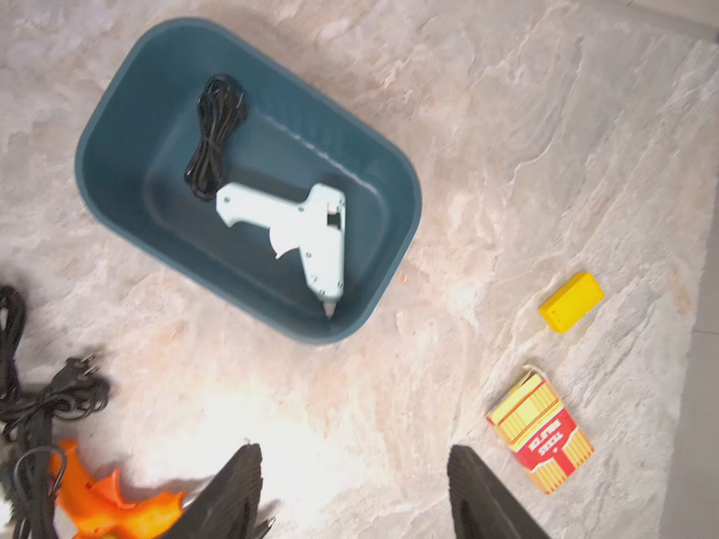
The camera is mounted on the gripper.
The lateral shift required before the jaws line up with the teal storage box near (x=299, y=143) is 0.058 m left.
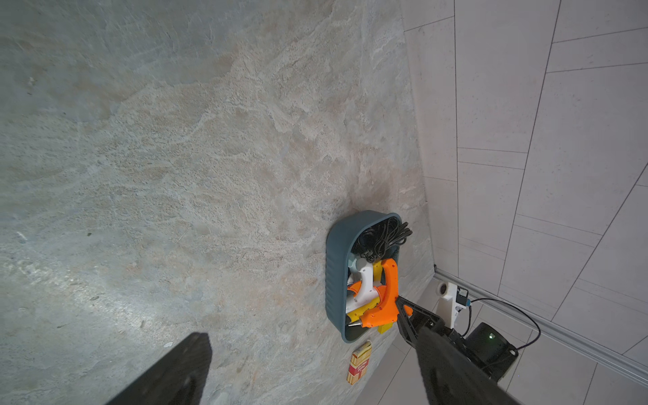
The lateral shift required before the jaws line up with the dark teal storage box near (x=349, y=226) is 0.059 m right.
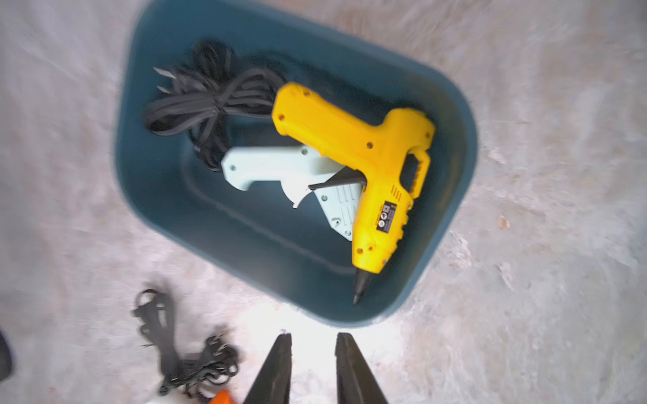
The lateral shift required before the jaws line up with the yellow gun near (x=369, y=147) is 0.037 m right.
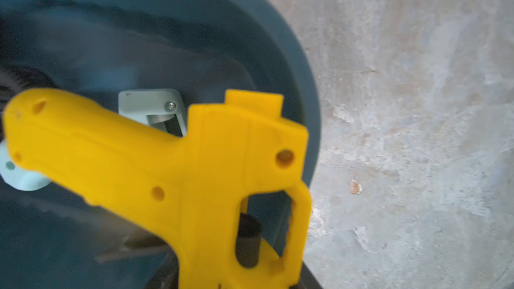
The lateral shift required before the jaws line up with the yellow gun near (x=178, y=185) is 0.018 m left.
